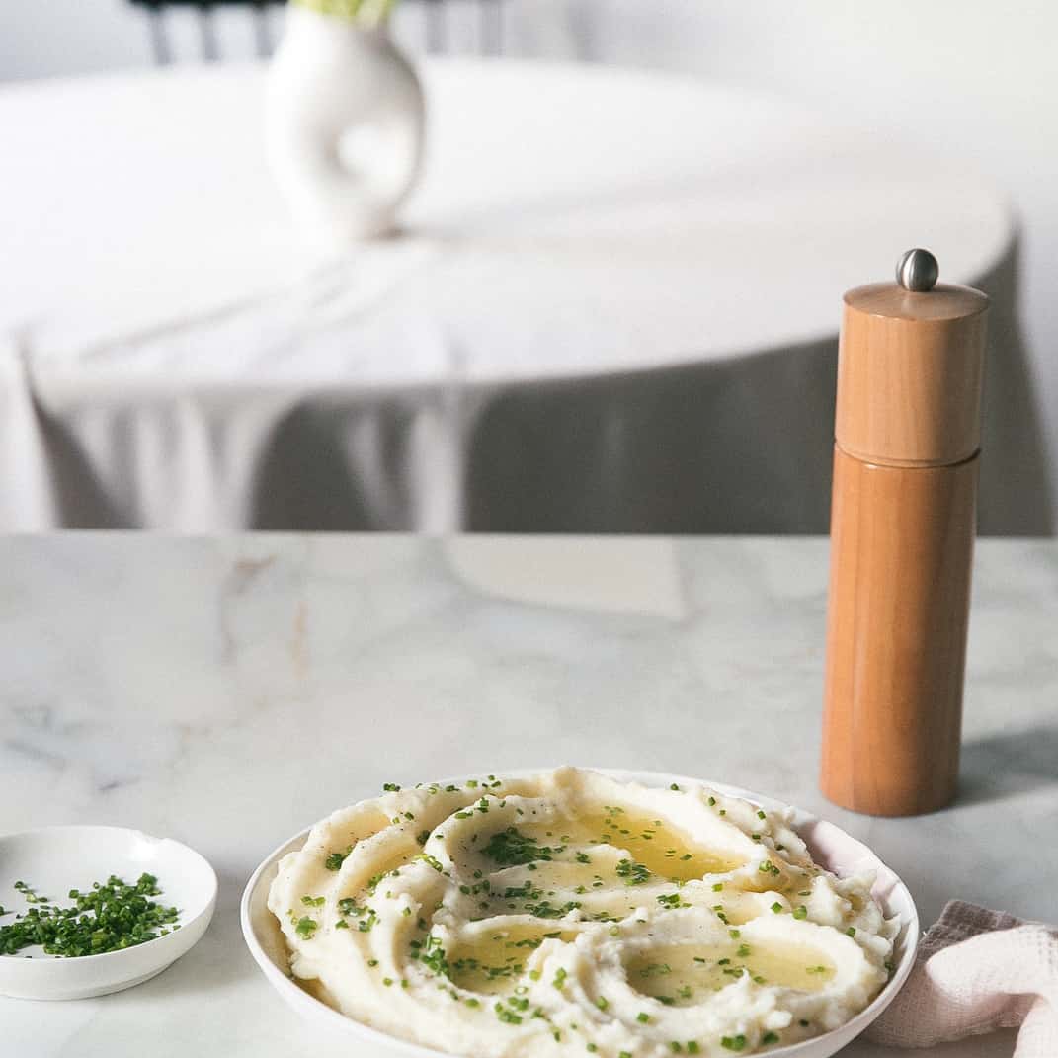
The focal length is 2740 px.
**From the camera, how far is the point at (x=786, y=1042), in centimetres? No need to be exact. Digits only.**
91

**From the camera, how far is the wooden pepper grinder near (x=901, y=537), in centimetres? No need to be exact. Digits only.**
111

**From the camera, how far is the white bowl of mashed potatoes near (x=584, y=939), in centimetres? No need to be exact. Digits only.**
94

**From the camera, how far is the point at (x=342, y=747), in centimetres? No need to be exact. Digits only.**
122

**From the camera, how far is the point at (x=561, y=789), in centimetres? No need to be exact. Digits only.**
106

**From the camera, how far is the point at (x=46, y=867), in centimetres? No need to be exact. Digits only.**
109

